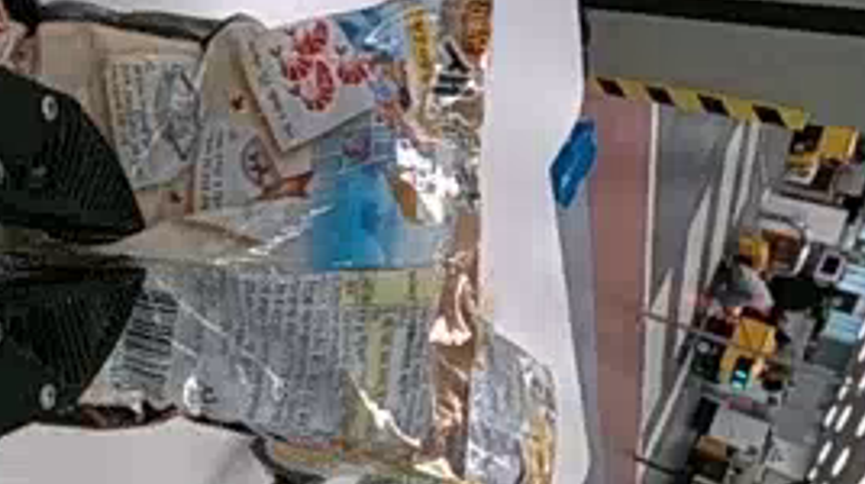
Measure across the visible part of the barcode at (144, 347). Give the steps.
Actual size ≈ 2.9 cm
Opposite edges: (136, 381), (158, 290)
Size in the image = √((158 − 136)² + (381 − 290)²) = 94 px
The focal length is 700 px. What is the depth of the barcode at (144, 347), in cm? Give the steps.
Depth = focal length × actual size ÷ size in the image = 700 × 2.9 ÷ 94 = 21.6 cm
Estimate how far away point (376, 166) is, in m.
0.247
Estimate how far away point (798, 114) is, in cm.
231.1
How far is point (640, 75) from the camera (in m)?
2.572
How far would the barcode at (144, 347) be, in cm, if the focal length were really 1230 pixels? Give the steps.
Depth = focal length × actual size ÷ size in the image = 1230 × 2.9 ÷ 94 = 37.9 cm
